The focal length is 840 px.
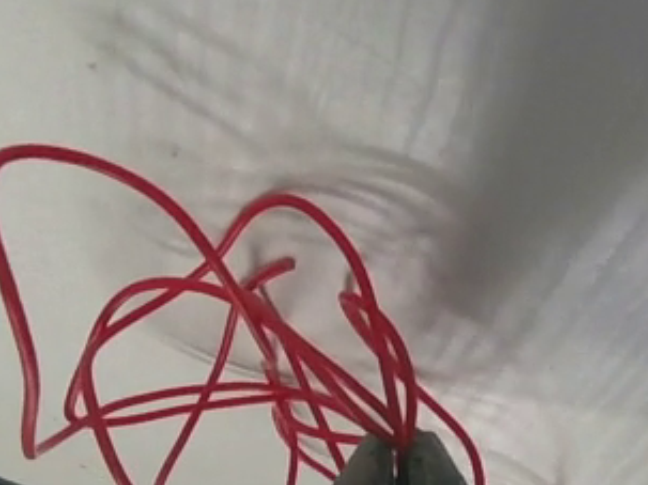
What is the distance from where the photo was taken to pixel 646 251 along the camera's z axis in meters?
0.117

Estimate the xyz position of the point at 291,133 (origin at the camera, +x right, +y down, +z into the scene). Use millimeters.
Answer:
(-5, -16, 126)

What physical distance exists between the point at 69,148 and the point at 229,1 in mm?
47

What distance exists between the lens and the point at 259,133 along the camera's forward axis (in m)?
0.128

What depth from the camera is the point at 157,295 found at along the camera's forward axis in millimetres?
171

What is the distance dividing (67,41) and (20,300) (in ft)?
0.263

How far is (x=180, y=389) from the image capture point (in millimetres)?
193

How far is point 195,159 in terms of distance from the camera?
5.40 inches

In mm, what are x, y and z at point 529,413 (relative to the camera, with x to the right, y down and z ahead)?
(40, 33, 158)

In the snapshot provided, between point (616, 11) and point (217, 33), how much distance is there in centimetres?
5.2

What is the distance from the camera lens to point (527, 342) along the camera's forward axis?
0.142 meters

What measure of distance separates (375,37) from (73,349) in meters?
0.125

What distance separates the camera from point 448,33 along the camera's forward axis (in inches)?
4.11

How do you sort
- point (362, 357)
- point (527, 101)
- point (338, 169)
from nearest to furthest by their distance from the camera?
1. point (527, 101)
2. point (338, 169)
3. point (362, 357)

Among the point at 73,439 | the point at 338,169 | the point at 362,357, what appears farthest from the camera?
the point at 73,439

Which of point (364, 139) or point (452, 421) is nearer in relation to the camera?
point (364, 139)

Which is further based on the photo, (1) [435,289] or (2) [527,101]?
(1) [435,289]

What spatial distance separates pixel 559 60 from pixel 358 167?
0.036 metres

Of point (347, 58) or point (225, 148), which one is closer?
point (347, 58)

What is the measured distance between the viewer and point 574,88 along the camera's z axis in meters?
0.103

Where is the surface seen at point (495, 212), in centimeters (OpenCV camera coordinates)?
(2.5, -0.4, 12.3)

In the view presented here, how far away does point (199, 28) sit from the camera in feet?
0.387
